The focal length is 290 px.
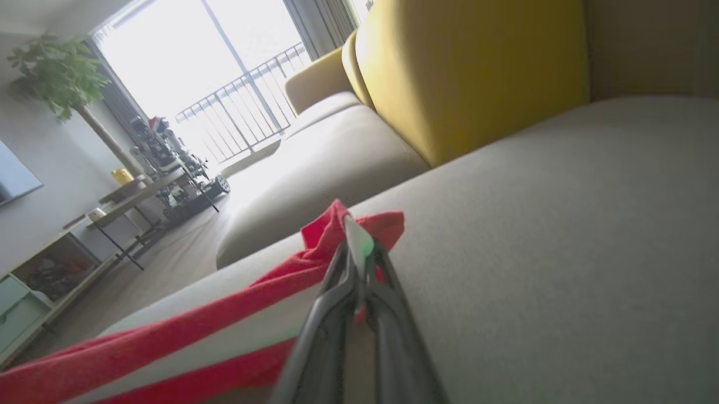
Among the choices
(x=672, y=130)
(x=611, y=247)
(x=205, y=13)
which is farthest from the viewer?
(x=205, y=13)

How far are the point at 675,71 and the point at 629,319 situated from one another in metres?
0.378

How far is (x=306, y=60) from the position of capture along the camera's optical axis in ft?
9.885

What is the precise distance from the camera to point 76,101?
92.26 inches

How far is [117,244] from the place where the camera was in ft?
6.968

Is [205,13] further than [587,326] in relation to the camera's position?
Yes

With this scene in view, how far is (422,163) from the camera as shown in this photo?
2.095 ft

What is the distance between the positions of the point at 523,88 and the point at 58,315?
313.4 cm

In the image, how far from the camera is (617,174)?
0.260 meters

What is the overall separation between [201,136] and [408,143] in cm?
323.6

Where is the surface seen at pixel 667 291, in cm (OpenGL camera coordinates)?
(18.3, -5.3, -16.6)

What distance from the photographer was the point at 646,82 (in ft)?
1.277

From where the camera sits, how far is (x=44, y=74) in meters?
2.201

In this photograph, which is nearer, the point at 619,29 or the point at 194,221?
the point at 619,29

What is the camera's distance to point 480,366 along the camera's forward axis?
18.0 centimetres

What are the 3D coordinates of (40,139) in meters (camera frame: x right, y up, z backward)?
(-2.562, 0.500, -2.177)

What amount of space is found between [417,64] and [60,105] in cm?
326.1
